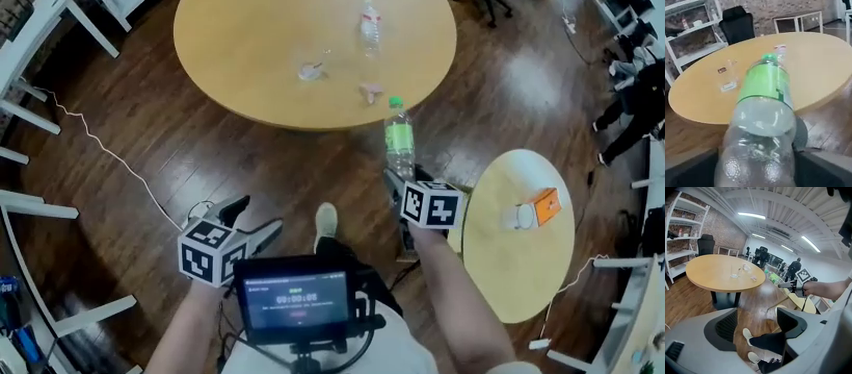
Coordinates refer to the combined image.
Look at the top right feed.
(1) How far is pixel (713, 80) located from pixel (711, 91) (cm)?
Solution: approximately 10.0 cm
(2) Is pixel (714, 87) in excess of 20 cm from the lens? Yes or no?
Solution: yes
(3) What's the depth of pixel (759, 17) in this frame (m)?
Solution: approximately 2.875 m
